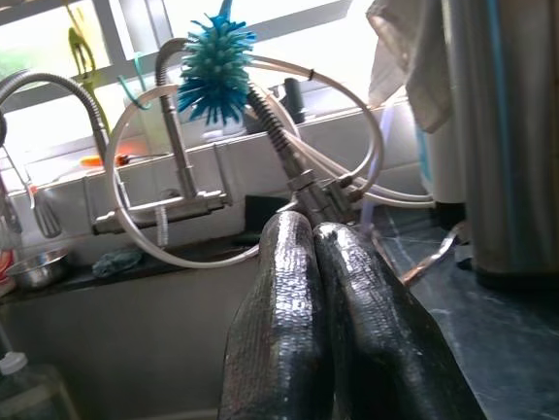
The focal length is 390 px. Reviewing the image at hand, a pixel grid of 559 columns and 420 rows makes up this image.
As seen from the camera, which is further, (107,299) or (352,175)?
(107,299)

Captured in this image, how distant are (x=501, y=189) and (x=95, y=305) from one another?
0.492 meters

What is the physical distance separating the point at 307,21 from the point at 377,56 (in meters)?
0.114

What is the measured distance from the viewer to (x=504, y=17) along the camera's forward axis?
226mm

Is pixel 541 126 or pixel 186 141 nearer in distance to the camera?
pixel 541 126

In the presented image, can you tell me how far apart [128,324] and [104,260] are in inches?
3.65

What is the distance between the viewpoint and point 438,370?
0.057m

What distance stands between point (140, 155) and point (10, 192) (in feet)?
0.640

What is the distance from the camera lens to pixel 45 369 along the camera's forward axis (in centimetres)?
50.6

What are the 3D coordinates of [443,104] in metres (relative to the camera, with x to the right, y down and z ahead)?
(0.140, -0.090, 0.332)

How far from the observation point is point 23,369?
1.597 ft

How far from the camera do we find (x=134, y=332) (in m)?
0.520

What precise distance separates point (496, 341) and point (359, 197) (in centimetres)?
15.4

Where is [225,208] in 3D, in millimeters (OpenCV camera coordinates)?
(-73, -2, 519)

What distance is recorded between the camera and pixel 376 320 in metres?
0.061

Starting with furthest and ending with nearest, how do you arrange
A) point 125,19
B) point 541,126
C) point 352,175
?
point 125,19 → point 352,175 → point 541,126

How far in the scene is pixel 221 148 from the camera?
483 millimetres

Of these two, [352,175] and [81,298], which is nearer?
[352,175]

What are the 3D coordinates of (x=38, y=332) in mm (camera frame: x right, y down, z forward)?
(-339, 173, 532)

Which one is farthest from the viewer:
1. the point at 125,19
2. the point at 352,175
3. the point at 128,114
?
the point at 125,19

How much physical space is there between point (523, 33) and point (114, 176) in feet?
1.428

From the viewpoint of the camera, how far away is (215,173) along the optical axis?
48.3cm

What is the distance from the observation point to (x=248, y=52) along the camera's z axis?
319 mm
